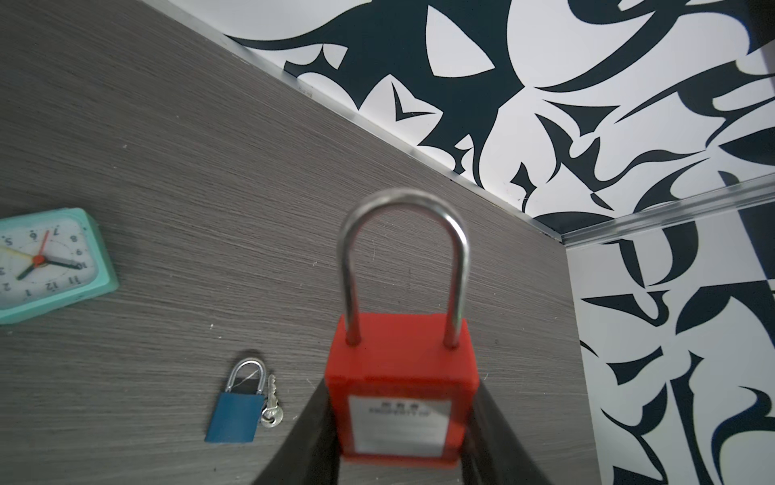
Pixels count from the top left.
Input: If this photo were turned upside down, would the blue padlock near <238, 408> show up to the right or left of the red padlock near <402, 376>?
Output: right
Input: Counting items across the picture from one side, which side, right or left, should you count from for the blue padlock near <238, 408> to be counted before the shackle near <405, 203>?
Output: left
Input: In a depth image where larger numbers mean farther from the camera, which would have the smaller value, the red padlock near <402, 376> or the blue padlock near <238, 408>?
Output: the red padlock
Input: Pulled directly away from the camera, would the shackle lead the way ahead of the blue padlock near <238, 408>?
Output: no
